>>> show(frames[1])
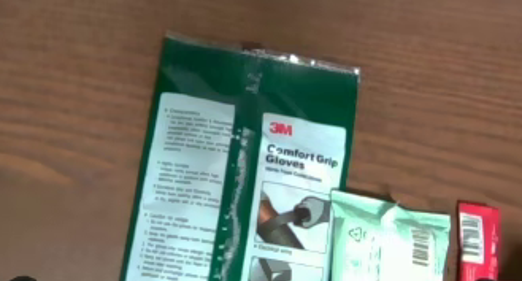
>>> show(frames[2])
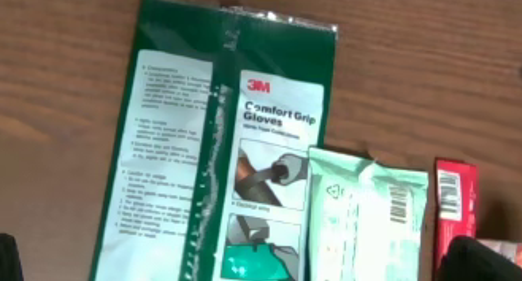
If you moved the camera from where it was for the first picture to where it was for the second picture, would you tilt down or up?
down
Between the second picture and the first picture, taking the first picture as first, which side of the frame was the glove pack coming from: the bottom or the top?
the bottom
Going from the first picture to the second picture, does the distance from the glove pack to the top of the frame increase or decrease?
decrease
